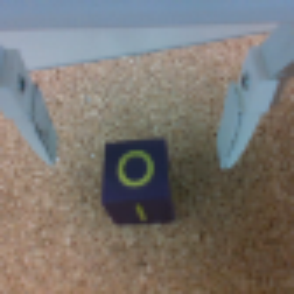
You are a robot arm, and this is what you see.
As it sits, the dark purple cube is 3.6cm tall.
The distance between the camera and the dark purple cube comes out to 18.2cm.
